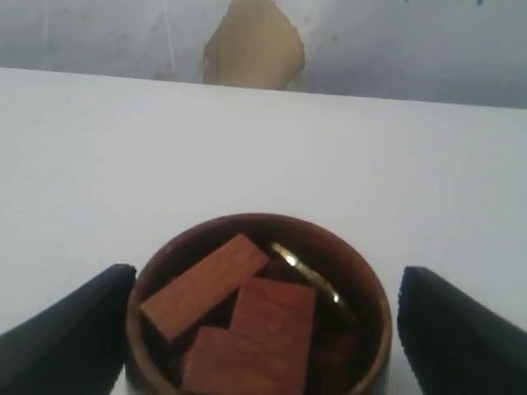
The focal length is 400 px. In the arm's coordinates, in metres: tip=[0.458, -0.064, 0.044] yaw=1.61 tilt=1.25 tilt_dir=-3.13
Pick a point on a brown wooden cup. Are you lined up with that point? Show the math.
Brown wooden cup: pixel (256, 220)
Where the gripper would land if it went straight down: (267, 287)
Error right in the image ≈ -0.004 m
Error up in the image ≈ 0.015 m
Image right, in the arm's axes = (cos(yaw), sin(yaw)) = (cos(1.61), sin(1.61)) = (-0.039, 0.999)
Image up, in the arm's axes = (-sin(yaw), cos(yaw)) = (-0.999, -0.039)
Move = error right * image right + error up * image up = -0.004 * (-0.039, 0.999) + 0.015 * (-0.999, -0.039) = (-0.015, -0.005) m
New position = tip + move = (0.458, -0.064) + (-0.015, -0.005) = (0.443, -0.069) m
Distance to move = sqrt((-0.015)^2 + (-0.005)^2) = 0.016 m
Lined up (within 0.02 m)? 0.016 < 0.02, so yes
